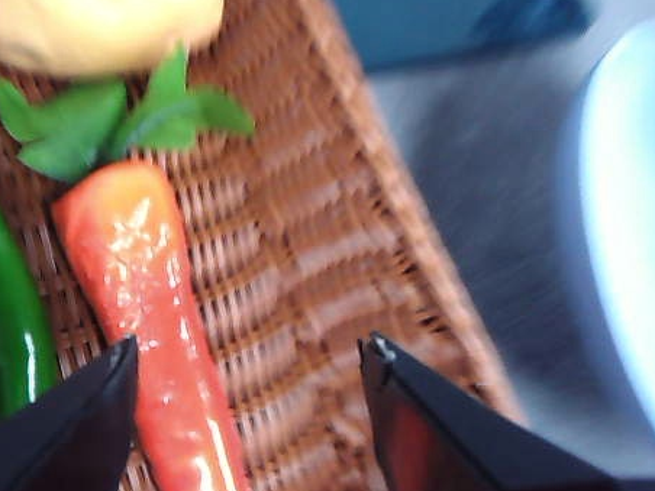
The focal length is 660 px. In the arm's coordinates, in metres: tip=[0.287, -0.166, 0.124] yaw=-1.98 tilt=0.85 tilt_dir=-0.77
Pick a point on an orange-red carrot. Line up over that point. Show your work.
Orange-red carrot: pixel (158, 341)
Going straight down, the gripper lands at: (133, 426)
Gap right in the image ≈ -0.002 m
Gap up in the image ≈ 0.021 m
Image right, in the arm's axes = (cos(yaw), sin(yaw)) = (cos(-1.98), sin(-1.98)) = (-0.398, -0.917)
Image up, in the arm's axes = (-sin(yaw), cos(yaw)) = (0.917, -0.398)
Move = gap right * image right + gap up * image up = -0.002 * (-0.398, -0.917) + 0.021 * (0.917, -0.398) = (0.020, -0.007) m
Target = tip + move = (0.287, -0.166) + (0.020, -0.007) = (0.307, -0.173) m
Length of the move = sqrt(0.020^2 + (-0.007)^2) = 0.021 m
Lined up to begin with (within 0.02 m)? 0.021 >= 0.02, so no
